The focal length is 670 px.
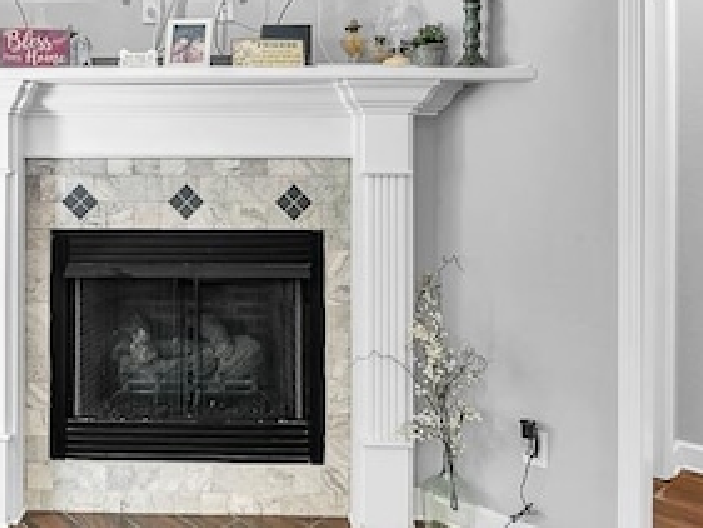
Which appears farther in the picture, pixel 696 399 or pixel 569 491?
pixel 696 399

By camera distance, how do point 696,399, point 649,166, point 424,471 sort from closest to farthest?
point 649,166 < point 424,471 < point 696,399

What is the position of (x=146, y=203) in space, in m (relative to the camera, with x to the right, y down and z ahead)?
(-0.75, -0.22, 2.30)

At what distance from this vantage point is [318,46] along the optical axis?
2535mm

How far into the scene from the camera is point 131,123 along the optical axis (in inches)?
87.3

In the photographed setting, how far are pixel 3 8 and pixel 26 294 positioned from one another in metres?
1.07

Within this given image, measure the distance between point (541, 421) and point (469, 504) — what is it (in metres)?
0.41

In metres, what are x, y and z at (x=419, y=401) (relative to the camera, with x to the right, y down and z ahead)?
(0.20, 0.46, 2.48)

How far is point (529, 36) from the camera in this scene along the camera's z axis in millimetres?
2251

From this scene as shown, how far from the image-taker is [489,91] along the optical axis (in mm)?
2342

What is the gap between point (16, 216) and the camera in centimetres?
215

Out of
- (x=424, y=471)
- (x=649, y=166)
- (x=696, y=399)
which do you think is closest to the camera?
(x=649, y=166)

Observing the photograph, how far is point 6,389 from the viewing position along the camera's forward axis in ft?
7.14

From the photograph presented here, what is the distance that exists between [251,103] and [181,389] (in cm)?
109

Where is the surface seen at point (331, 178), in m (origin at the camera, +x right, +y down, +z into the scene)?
(-0.09, -0.31, 2.40)

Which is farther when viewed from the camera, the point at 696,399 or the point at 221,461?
the point at 696,399

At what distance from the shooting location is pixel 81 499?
236 centimetres

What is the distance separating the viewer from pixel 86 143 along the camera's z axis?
221 cm

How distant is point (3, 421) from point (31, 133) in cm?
101

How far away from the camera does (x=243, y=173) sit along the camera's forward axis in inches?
92.6

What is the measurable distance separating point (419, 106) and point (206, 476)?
1493 millimetres

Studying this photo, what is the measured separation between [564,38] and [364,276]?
98cm
